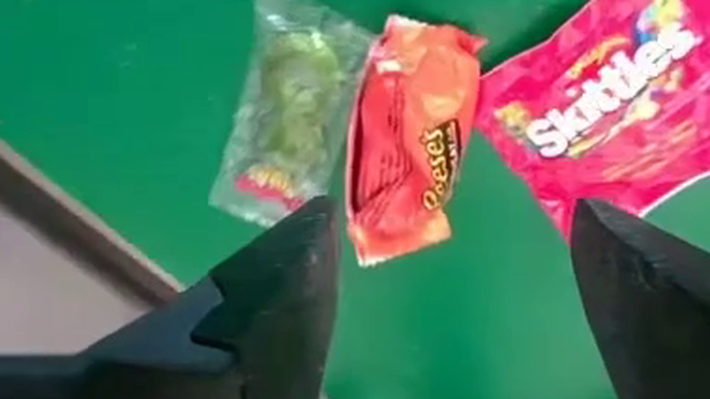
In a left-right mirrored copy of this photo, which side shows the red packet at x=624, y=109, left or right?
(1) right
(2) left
(2) left
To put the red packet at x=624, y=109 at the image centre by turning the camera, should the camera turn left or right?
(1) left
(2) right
(2) right
